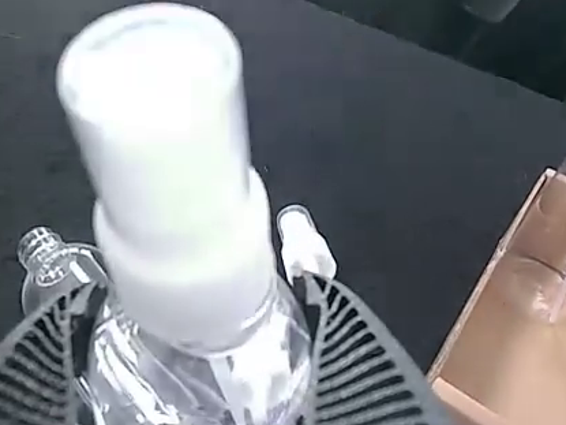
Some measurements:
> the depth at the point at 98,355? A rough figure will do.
Around 113 mm.
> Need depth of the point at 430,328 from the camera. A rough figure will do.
It's about 286 mm away.
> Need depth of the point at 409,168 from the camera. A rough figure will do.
That's 350 mm.
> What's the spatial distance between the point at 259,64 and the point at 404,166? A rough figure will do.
Roughly 110 mm.
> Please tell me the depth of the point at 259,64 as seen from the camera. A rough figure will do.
Its depth is about 385 mm.
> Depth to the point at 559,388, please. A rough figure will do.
Close to 281 mm.
